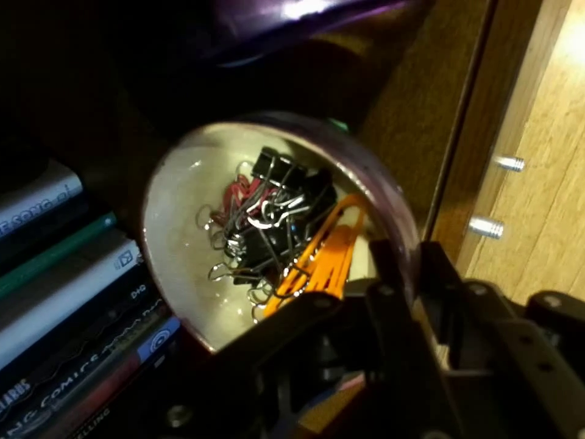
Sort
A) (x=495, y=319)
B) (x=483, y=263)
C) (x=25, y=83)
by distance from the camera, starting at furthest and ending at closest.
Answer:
1. (x=483, y=263)
2. (x=25, y=83)
3. (x=495, y=319)

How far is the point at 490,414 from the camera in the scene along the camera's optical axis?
0.082m

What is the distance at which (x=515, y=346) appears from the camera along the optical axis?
0.091 meters

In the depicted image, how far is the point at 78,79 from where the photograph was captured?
0.948 feet

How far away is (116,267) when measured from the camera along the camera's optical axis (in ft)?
1.053

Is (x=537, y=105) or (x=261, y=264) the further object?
(x=537, y=105)

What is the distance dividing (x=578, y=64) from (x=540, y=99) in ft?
0.359

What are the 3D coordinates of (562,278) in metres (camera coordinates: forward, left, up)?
(1.263, -0.795, -0.174)

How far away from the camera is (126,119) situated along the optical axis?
28.2 cm

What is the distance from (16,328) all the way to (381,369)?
0.256 metres

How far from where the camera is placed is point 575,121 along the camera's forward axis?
3.529 ft

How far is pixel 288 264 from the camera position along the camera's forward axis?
0.180 metres

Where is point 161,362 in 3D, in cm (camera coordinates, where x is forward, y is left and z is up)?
(35.0, 10.0, -10.9)

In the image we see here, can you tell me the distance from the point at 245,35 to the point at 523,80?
126 millimetres

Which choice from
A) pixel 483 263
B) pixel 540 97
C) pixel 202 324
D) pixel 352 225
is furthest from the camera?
pixel 483 263

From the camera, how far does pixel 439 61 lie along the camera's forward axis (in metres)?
0.173

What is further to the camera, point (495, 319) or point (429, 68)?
point (429, 68)

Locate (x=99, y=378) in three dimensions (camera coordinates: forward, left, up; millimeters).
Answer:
(300, 125, -104)

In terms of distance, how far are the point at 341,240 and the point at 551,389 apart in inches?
3.90

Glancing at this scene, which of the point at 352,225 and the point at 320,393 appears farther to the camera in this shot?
the point at 352,225

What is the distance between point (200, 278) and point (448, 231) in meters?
0.118

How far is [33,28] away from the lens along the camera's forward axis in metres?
0.290

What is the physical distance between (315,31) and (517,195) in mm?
1246
